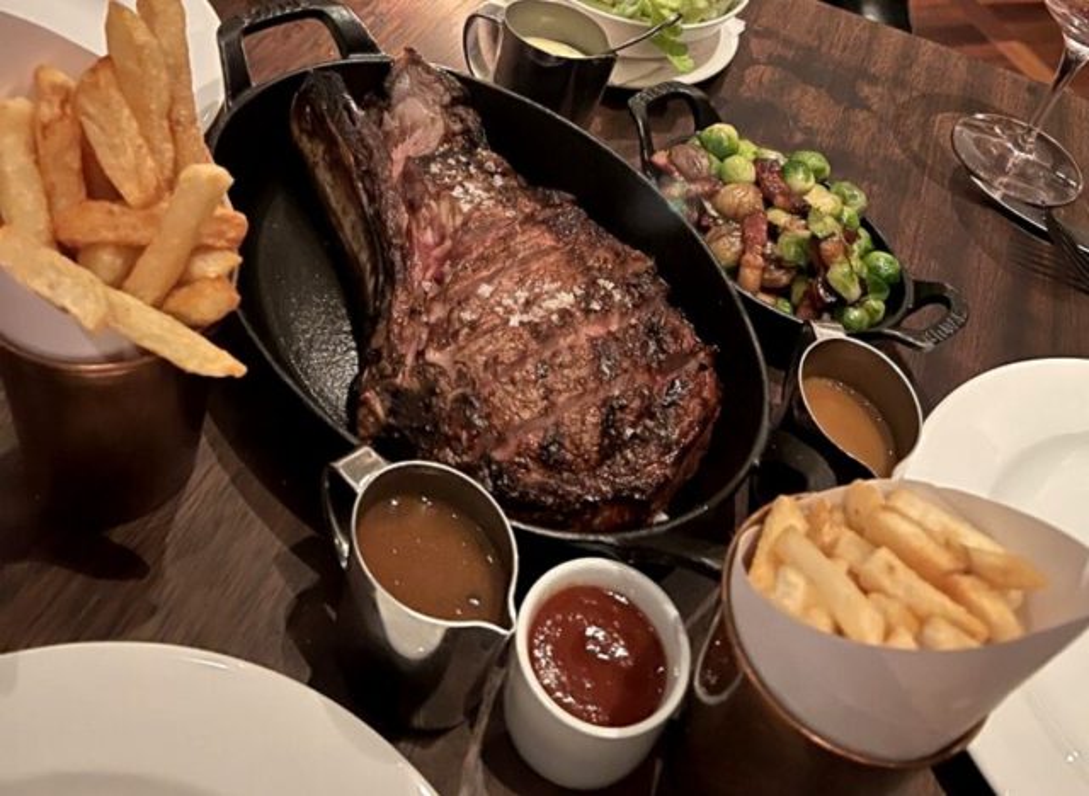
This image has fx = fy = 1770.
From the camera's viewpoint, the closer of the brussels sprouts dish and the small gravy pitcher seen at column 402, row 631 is the small gravy pitcher.
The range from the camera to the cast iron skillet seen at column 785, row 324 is 33.1 in.
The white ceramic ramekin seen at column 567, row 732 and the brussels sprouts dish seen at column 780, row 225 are 14.1 in apart.
